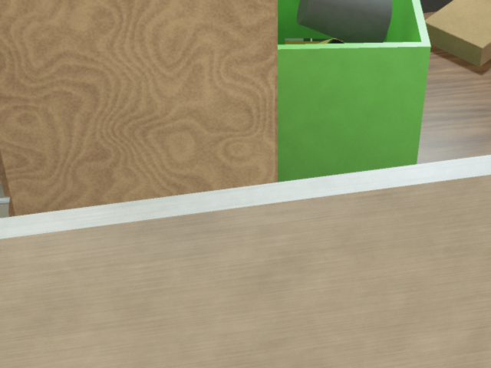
<question>What is the true 3D distance from the cup seen at (x=347, y=18) to point (x=106, y=314)? Measure in centimeters. Just the number.</question>
<answer>71.4</answer>
<question>What is the true 3D distance from point (x=416, y=107) to point (x=321, y=13)? Measure in centimeters. Just the number.</question>
<answer>17.5</answer>
<question>What is the true 3D distance from point (x=38, y=116) to point (x=232, y=320)? Measure in centimeters. Just the number.</question>
<answer>29.2</answer>
<question>What is the true 3D distance from point (x=347, y=215) to point (x=166, y=60)? Measure in centimeters. Just the number.</question>
<answer>27.0</answer>
